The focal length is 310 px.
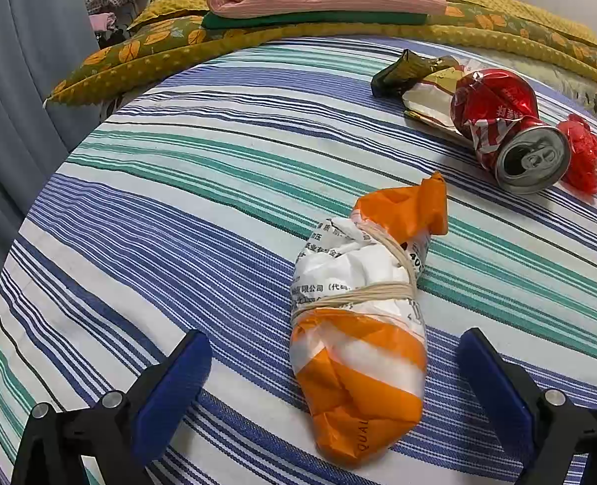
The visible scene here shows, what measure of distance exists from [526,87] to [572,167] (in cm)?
8.0

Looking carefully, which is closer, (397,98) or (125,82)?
(397,98)

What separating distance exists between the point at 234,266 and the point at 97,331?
7.9cm

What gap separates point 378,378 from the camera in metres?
0.071

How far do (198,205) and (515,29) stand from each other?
628 millimetres

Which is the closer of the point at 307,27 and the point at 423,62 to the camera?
the point at 423,62

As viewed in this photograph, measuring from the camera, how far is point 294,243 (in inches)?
5.59

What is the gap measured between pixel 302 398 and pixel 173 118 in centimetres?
24.2

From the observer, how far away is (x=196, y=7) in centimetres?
53.0

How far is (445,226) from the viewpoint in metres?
0.108

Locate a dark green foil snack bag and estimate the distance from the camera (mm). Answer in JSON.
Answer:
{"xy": [407, 71], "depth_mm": 199}

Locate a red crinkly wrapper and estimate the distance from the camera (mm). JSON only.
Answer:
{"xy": [584, 158], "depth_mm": 136}

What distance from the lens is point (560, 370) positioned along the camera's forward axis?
8.7cm

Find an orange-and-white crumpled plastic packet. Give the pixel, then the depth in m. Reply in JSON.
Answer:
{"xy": [362, 333], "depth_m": 0.078}

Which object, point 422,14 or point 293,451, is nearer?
point 293,451

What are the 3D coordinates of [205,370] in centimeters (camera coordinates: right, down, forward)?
(-3.6, 4.7, 10.4)

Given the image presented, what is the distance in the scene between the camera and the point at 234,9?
302 millimetres

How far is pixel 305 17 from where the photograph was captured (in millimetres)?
333

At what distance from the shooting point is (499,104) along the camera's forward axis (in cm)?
12.2

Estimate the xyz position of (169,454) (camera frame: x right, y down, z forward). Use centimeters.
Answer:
(-5.2, 7.9, 8.8)
